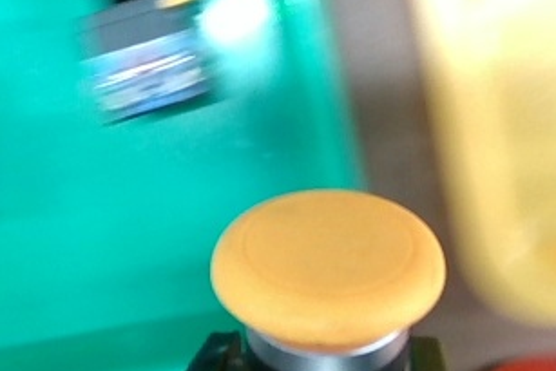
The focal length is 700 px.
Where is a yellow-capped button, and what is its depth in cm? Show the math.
Pixel: (323, 268)
Endpoints: (212, 271), (444, 271)
Span in pixels = 444 - 212 = 232 px
Physical span ≈ 4.2 cm
Distance = focal length · physical span / span in pixels = 700 · 4.2 / 232 = 12.7 cm
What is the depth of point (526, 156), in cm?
28.1
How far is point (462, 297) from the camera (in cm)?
28.6
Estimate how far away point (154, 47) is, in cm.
24.4
